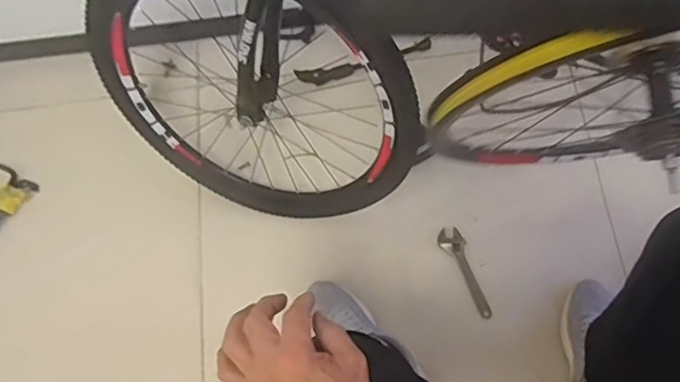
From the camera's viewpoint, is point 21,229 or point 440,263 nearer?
point 440,263

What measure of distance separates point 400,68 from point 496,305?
0.475 m

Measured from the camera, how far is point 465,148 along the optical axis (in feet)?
2.238

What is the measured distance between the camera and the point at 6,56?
1.442 meters

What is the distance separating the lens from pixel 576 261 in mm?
1065

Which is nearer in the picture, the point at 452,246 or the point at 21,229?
the point at 452,246

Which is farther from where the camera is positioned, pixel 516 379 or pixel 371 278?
pixel 371 278

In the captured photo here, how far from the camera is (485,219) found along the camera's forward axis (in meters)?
1.132

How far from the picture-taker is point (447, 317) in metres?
1.070

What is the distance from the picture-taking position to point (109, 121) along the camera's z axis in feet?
4.662

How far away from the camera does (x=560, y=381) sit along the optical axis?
977mm

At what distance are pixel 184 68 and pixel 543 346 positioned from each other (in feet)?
3.105

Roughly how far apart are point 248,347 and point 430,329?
60.9cm

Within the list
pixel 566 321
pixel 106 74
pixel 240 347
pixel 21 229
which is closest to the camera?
pixel 240 347

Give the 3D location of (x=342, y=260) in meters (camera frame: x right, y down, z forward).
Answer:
(0.011, 0.132, 1.105)

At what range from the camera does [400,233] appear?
1.133 meters

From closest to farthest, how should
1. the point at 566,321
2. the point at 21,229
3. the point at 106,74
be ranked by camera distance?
the point at 566,321, the point at 106,74, the point at 21,229

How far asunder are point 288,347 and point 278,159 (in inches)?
26.64

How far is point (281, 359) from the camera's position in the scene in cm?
47.6

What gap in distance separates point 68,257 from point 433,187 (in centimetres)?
81.9

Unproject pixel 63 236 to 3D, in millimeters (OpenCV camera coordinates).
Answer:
(-578, 110, 1395)

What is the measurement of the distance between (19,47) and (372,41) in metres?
0.922

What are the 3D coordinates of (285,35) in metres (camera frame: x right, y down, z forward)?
(-0.106, -0.335, 1.397)
